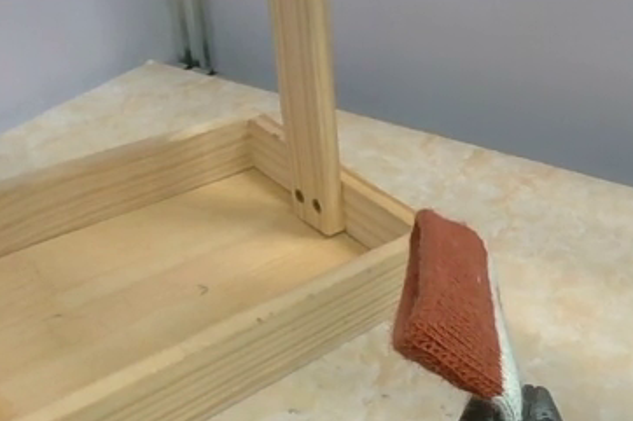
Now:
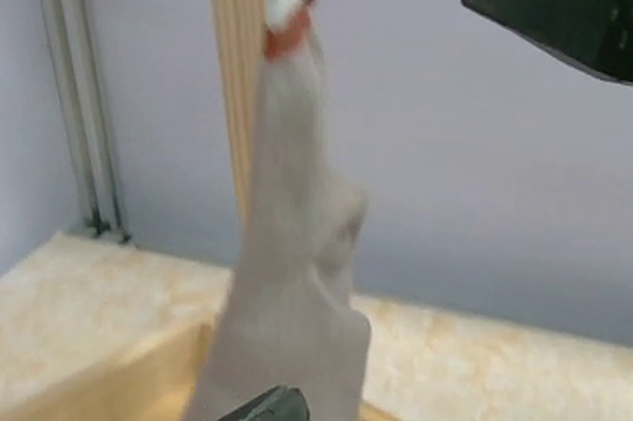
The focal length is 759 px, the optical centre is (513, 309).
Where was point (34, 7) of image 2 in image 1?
out of view
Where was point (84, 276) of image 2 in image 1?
[166, 93]
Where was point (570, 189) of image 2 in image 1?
[619, 32]
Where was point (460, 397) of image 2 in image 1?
[482, 214]
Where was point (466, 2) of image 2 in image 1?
moved
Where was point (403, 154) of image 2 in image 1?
out of view
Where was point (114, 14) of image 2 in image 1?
out of view
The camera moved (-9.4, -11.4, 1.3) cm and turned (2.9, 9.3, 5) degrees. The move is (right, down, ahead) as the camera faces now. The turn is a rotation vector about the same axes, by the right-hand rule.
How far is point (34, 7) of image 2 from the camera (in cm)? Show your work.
In image 1: out of view, so can't triangulate
Depth by eye ≈ 66.4 cm
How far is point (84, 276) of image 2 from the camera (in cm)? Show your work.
In image 1: (166, 93)
Lens distortion: small
With the camera's turn undone = (166, 93) rotated by (-2.9, -9.3, -5) degrees = (-9, 154)
Disparity in y = 154 - 276 = -122 px
Pixels from centre = 154 - 309 = -155 px
Depth = (focal length * move down - pixels from centre * move ahead) / disparity = (759 * (-11.4) - (-155) * 1.3) / (-122) = (-8652.6 - (-201.5)) / (-122) = -8451.1 / (-122) = 69.3 cm
